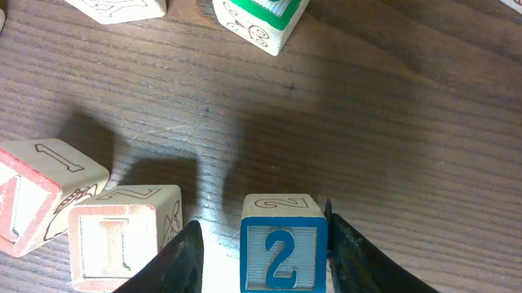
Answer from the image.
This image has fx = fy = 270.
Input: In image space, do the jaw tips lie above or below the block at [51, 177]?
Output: In the camera image, the jaw tips are below the block at [51, 177].
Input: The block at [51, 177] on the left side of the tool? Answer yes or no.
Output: Yes.
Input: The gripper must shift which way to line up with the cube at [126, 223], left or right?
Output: Left, as far as I can tell.
